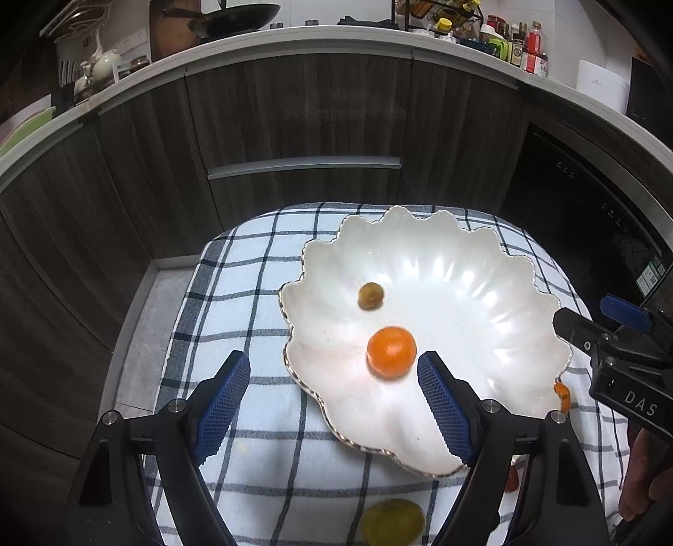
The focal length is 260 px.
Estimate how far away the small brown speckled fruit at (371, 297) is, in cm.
27.9
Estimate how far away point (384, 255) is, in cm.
29.7
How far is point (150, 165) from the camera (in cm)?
59.7
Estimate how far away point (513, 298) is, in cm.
24.8
